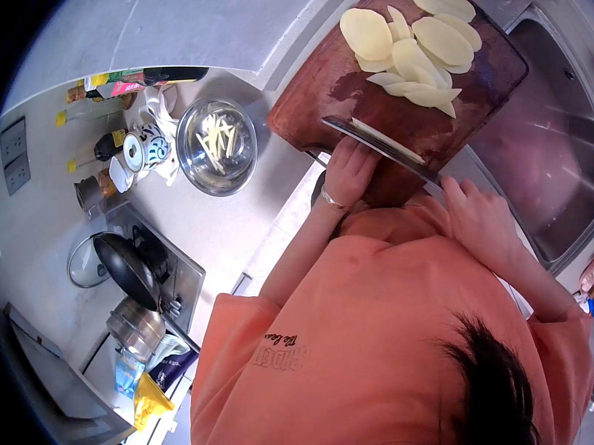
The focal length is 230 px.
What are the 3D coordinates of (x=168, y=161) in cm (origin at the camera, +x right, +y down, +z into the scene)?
(-31.8, -14.6, 48.1)

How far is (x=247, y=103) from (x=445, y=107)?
1.055ft

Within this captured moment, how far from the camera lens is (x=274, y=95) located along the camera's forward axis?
344 millimetres

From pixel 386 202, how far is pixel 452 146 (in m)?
0.141

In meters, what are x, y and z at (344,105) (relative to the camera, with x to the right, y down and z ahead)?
(0.065, -0.172, 0.297)

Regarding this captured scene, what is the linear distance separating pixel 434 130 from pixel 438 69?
0.317ft

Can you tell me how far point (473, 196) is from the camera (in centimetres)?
18.9

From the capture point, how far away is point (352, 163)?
0.911 feet

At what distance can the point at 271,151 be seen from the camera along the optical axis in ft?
1.305

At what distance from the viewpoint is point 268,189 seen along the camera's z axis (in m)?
0.442

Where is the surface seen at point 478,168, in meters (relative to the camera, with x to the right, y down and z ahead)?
(0.315, -0.100, 0.299)

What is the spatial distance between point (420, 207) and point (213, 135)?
0.401 meters

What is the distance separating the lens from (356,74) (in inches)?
10.60

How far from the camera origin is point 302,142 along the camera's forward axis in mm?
346

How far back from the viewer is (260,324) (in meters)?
0.273

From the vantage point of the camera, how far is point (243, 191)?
1.516ft
